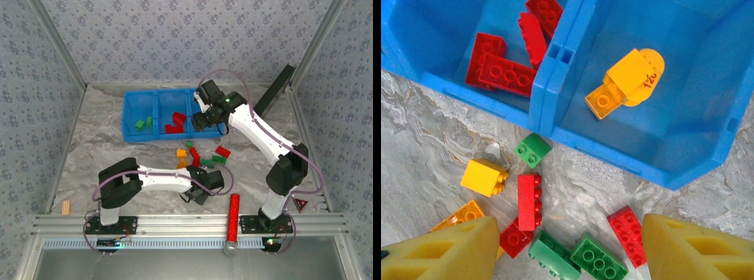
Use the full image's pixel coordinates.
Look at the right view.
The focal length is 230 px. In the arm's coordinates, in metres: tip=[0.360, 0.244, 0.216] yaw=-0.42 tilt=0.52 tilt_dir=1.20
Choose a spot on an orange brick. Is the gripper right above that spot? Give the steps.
Orange brick: pixel (623, 79)
Going straight down, the gripper lands at: (574, 180)
Gap right in the image ≈ 0.052 m
Gap up in the image ≈ 0.105 m
Image right, in the arm's axes = (cos(yaw), sin(yaw)) = (cos(-0.42), sin(-0.42)) = (0.913, -0.408)
Image up, in the arm's axes = (-sin(yaw), cos(yaw)) = (0.408, 0.913)
Move = gap right * image right + gap up * image up = 0.052 * (0.913, -0.408) + 0.105 * (0.408, 0.913) = (0.090, 0.075) m
New position = tip + move = (0.360, 0.244) + (0.090, 0.075) = (0.450, 0.319) m
Distance to move = sqrt(0.090^2 + 0.075^2) = 0.117 m
Lined up (within 0.02 m)? 0.117 >= 0.02, so no
